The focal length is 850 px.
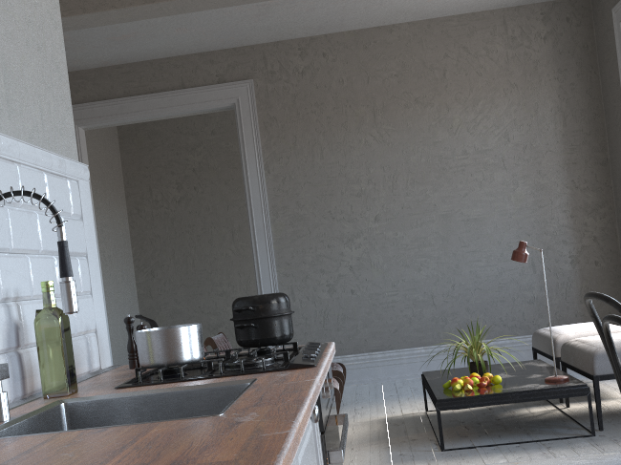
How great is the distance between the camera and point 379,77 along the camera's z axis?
800cm

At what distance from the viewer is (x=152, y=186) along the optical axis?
413 inches

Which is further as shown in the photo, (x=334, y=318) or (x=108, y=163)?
(x=108, y=163)

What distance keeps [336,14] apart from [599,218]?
2999 mm

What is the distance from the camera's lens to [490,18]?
796 cm

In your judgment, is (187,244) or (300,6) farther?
(187,244)

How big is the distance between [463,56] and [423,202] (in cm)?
139

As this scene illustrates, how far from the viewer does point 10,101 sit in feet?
7.54

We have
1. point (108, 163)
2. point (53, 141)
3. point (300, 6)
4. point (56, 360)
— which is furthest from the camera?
point (108, 163)

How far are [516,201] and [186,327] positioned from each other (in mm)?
6161

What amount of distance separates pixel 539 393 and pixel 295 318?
3554 millimetres

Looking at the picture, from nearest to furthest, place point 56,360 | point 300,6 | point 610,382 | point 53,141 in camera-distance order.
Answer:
point 56,360, point 53,141, point 610,382, point 300,6

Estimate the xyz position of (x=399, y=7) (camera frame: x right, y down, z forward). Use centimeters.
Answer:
(77, -195, 752)

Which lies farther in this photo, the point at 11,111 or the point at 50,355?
the point at 11,111

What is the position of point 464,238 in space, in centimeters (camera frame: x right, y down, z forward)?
(143, 6, 789)

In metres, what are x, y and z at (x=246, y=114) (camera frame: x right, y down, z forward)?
(-0.61, -1.11, 8.05)

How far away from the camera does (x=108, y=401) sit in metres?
1.90

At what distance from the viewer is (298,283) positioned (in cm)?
797

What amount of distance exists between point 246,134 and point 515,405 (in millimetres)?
3642

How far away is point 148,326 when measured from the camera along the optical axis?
34.2ft

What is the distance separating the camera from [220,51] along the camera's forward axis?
811cm

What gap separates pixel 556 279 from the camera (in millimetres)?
7811

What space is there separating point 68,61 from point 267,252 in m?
2.54
